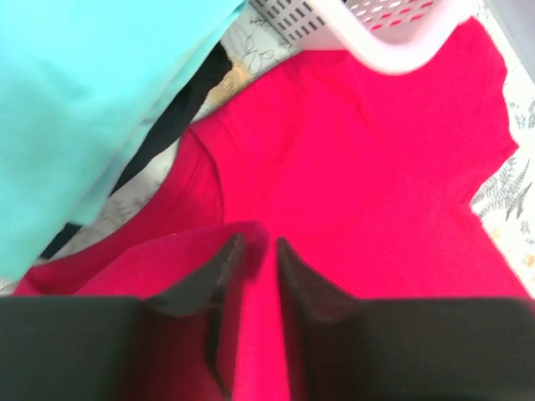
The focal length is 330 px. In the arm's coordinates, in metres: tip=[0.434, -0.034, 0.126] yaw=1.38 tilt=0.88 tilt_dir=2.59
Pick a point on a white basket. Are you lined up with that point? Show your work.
White basket: at (394, 35)
Going straight down, the gripper lands at: (205, 219)
Gap right in the picture ≈ 0.084 m
Gap up in the picture ≈ 0.109 m
Picture right, in the arm's axes = (cos(yaw), sin(yaw)) = (cos(1.38), sin(1.38)) = (0.190, 0.982)
Picture up, in the arm's axes = (-sin(yaw), cos(yaw)) = (-0.982, 0.190)
Move = gap right × picture right + gap up × picture up = 0.084 × (0.190, 0.982) + 0.109 × (-0.982, 0.190) = (-0.091, 0.103) m
Target = tip + move = (0.434, -0.034) + (-0.091, 0.103) = (0.343, 0.069) m
Length of the move = √((-0.091)² + 0.103²) = 0.137 m
Lined up (within 0.02 m)? 0.137 ≥ 0.02, so no
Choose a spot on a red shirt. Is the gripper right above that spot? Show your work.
Red shirt: at (357, 163)
Going straight down, the gripper lands at: (205, 219)
Gap right in the picture ≈ 0.130 m
Gap up in the picture ≈ 0.044 m
Picture right, in the arm's axes = (cos(yaw), sin(yaw)) = (cos(1.38), sin(1.38)) = (0.190, 0.982)
Picture up, in the arm's axes = (-sin(yaw), cos(yaw)) = (-0.982, 0.190)
Move = gap right × picture right + gap up × picture up = 0.130 × (0.190, 0.982) + 0.044 × (-0.982, 0.190) = (-0.019, 0.136) m
Target = tip + move = (0.434, -0.034) + (-0.019, 0.136) = (0.415, 0.102) m
Length of the move = √((-0.019)² + 0.136²) = 0.137 m
Lined up (within 0.02 m)? 0.137 ≥ 0.02, so no
